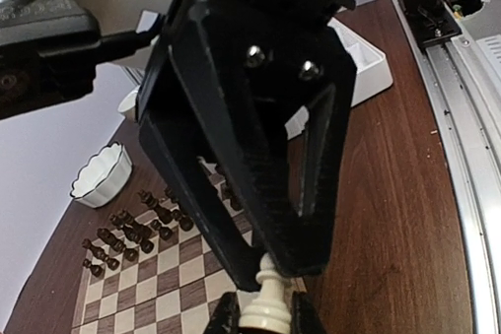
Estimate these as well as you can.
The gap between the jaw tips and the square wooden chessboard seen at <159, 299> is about 251 mm.
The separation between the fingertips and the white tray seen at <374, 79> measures 346 mm.
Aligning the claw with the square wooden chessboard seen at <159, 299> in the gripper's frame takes 105 mm left and 182 mm down.
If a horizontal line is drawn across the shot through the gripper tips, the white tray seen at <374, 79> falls above it.
